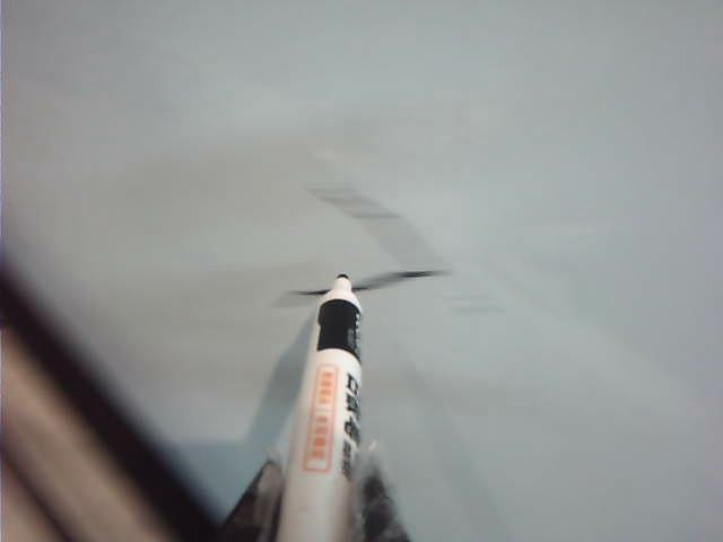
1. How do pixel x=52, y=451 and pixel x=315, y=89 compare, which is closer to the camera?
pixel x=315, y=89
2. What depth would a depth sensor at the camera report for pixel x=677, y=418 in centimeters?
23.3 centimeters
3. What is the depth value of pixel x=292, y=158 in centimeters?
28.6 centimeters
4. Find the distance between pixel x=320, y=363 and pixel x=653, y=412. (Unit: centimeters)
18.6 centimeters
